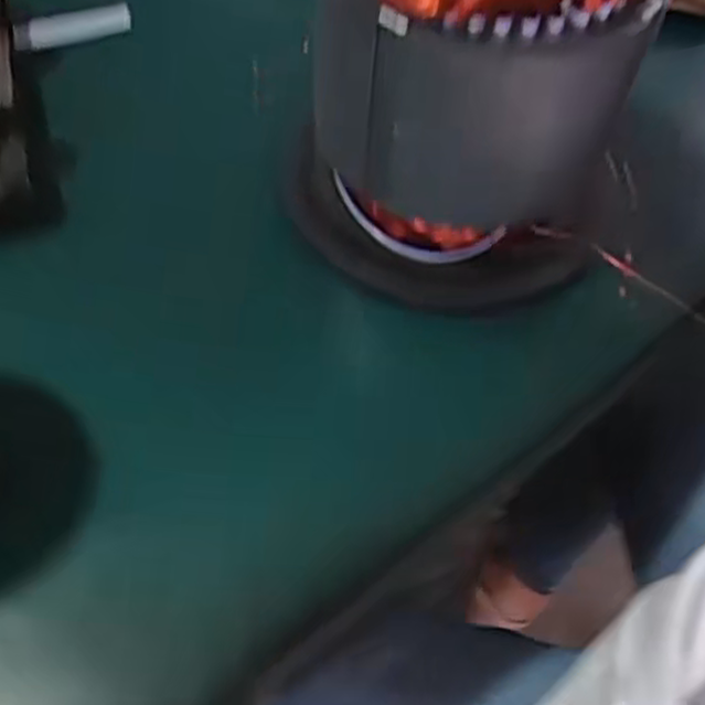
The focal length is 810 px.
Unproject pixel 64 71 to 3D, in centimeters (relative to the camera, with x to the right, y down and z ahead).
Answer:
(-19.5, -18.8, 55.5)

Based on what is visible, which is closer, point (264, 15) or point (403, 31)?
point (403, 31)

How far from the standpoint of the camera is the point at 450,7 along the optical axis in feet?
1.079

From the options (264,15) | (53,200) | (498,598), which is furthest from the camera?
(498,598)

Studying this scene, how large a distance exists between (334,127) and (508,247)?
0.114m

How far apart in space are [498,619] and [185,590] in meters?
0.748

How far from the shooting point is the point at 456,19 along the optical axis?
13.11 inches

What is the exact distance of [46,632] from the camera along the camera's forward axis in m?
0.334

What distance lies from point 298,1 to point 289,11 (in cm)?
1.2

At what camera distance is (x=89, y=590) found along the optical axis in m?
0.345

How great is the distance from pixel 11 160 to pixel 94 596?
0.241m

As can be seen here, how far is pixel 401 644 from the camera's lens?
1.812 ft

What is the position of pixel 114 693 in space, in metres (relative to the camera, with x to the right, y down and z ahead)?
(-0.097, 0.138, 0.315)

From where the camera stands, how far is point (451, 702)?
0.522 meters

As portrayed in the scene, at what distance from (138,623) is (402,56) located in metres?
0.266

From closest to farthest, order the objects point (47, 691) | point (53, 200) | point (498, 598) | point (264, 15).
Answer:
point (47, 691) < point (53, 200) < point (264, 15) < point (498, 598)

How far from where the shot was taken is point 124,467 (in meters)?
0.385

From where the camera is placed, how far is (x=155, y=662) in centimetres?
32.3

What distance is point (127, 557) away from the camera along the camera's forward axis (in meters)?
0.358

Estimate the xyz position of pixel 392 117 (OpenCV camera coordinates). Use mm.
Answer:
(18, -109, 388)

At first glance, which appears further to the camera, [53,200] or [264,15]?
[264,15]
